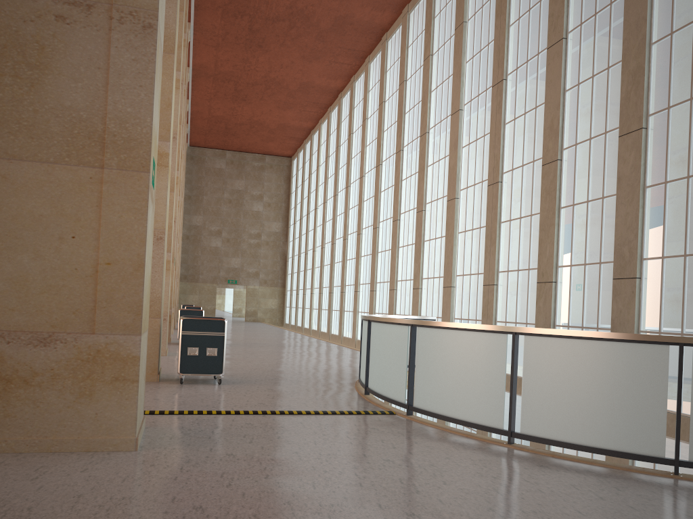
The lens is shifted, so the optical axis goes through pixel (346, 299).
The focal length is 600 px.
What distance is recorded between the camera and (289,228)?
61.7 metres

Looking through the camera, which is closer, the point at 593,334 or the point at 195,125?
the point at 593,334

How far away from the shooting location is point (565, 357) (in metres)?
8.36

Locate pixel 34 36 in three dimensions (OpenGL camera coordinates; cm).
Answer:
(-379, 319, -728)

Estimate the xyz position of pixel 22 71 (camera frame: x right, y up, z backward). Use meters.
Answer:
(-3.92, 2.75, -7.24)

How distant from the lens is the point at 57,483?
6.09 metres

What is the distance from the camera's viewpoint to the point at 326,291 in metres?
44.6

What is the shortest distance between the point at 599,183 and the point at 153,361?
1202 cm

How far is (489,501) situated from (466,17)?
2217 centimetres

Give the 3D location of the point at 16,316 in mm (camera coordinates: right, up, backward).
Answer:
(-3979, -216, -7224)

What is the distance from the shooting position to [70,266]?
7.38 m

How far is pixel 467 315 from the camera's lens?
73.2 feet

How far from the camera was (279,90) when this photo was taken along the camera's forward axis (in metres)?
43.2

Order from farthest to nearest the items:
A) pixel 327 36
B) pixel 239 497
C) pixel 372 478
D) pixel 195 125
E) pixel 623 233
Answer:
pixel 195 125, pixel 327 36, pixel 623 233, pixel 372 478, pixel 239 497

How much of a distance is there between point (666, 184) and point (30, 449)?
13.2m

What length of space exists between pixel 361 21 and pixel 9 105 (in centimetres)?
2840

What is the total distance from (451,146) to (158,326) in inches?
591

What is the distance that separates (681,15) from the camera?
43.2 feet

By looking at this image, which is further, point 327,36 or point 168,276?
point 327,36

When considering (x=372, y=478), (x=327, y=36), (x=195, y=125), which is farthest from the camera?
(x=195, y=125)

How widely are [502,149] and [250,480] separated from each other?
54.9 ft

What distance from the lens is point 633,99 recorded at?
14259mm

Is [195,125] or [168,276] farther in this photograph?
[195,125]
